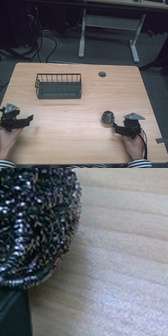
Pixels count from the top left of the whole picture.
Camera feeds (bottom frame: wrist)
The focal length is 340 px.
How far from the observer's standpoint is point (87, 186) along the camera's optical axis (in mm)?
145

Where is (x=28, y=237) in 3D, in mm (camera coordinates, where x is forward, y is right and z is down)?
(87, -13, -3)

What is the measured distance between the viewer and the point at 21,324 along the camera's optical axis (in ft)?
0.276

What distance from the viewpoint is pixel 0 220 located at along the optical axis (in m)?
0.084

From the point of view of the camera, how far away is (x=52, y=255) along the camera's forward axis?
91 millimetres

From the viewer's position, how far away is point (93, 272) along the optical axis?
12.2 centimetres

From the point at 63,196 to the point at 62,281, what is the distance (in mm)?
36

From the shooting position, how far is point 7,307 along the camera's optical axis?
78 mm

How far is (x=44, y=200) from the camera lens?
88 millimetres

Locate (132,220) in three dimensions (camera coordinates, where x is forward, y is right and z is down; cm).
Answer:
(13.3, 1.9, -1.2)

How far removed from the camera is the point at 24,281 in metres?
0.081

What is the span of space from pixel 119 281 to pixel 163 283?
0.015m

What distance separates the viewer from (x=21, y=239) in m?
0.086

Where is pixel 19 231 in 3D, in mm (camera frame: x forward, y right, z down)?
(86, -15, -5)
